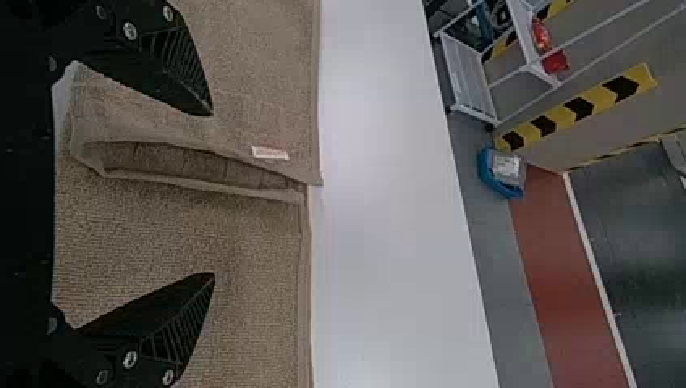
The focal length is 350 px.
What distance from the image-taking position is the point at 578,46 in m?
1.795

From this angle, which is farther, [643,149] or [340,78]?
[643,149]

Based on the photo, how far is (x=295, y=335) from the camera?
0.822 ft

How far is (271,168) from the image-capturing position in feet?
0.893

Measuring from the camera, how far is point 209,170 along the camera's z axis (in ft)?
0.826

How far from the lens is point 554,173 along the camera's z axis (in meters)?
2.570

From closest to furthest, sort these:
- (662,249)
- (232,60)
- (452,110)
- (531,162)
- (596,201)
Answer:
(232,60), (452,110), (531,162), (596,201), (662,249)

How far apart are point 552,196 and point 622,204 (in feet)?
4.315

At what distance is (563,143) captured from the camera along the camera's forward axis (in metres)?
2.098

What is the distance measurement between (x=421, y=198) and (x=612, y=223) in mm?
3273

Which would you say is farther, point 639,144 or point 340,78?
point 639,144

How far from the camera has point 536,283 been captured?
1.946 m

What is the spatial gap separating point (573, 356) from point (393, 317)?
2156 millimetres

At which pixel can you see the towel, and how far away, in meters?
(177, 243), 0.228 meters

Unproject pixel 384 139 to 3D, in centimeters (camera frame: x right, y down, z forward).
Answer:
(3.9, -5.8, 38.5)

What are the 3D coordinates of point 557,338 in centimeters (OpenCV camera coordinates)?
(113.3, 79.3, 188.6)

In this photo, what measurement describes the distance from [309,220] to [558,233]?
2.459m

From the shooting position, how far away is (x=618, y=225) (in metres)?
2.947
